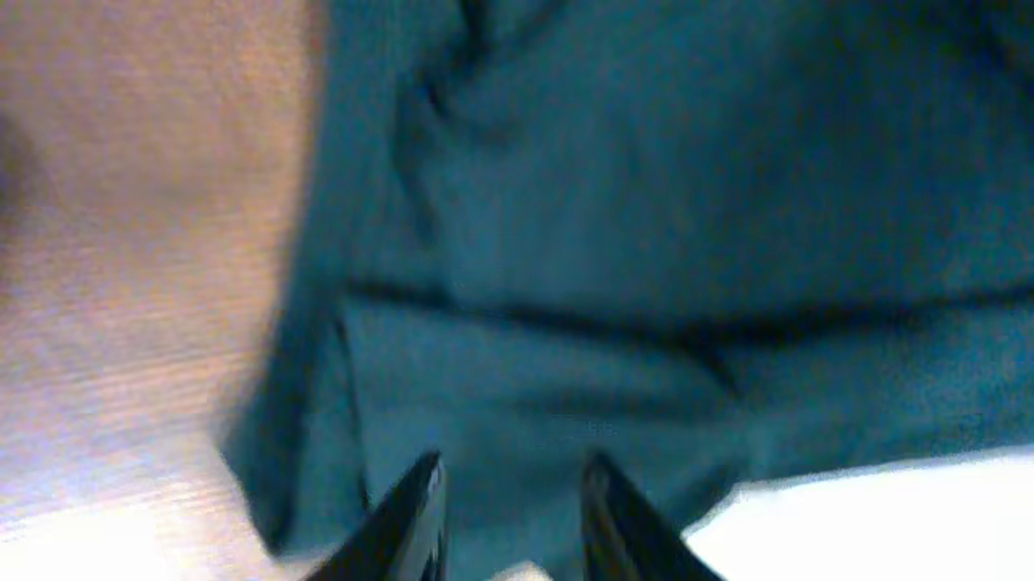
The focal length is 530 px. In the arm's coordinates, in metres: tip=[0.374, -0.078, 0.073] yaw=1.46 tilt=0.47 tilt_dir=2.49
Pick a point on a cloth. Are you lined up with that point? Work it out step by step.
Cloth: pixel (666, 250)
Spot straight below the gripper: (453, 377)
Error right in the image ~ 0.080 m
Error up in the image ~ 0.044 m
Image right, in the arm's axes = (cos(yaw), sin(yaw)) = (cos(1.46), sin(1.46)) = (0.111, 0.994)
Image up, in the arm's axes = (-sin(yaw), cos(yaw)) = (-0.994, 0.111)
Move = error right * image right + error up * image up = 0.080 * (0.111, 0.994) + 0.044 * (-0.994, 0.111) = (-0.035, 0.084) m
Target = tip + move = (0.374, -0.078) + (-0.035, 0.084) = (0.339, 0.006) m
Length of the move = sqrt((-0.035)**2 + 0.084**2) = 0.091 m
Lined up (within 0.02 m)? 0.091 >= 0.02, so no
